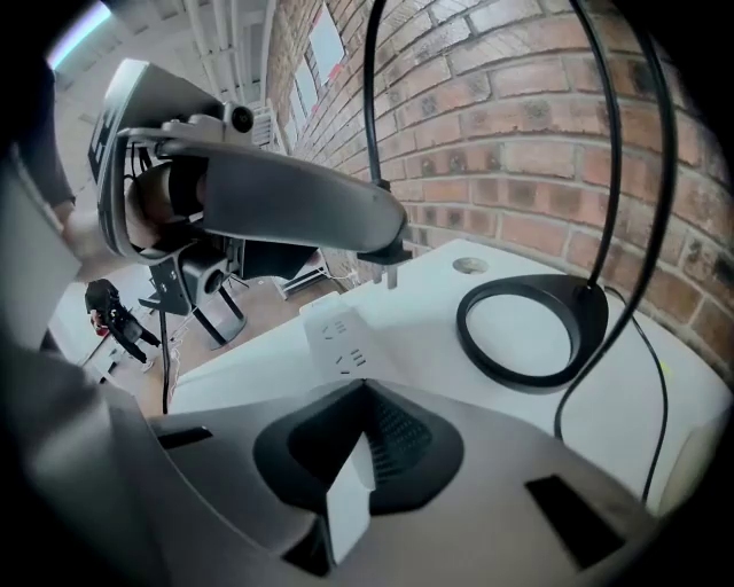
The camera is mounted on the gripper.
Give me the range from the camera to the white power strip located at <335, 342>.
15.1cm
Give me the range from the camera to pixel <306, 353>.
18.6cm
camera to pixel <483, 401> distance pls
10.3cm
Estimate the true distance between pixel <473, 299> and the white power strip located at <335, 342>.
15.7cm
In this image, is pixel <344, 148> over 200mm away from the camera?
yes
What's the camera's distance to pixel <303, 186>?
6.0cm
